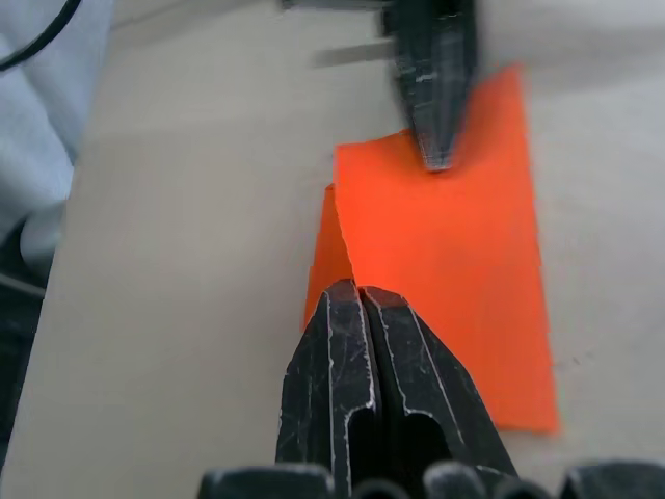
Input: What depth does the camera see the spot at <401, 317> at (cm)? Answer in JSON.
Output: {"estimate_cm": 7}
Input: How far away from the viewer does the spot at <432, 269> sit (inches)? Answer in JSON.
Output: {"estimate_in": 5}
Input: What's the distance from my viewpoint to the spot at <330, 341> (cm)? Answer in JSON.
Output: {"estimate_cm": 7}
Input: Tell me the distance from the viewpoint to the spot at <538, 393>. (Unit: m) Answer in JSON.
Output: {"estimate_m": 0.10}
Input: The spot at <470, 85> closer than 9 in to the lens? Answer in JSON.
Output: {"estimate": true}
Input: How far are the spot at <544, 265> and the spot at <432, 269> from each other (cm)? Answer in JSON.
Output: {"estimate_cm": 3}
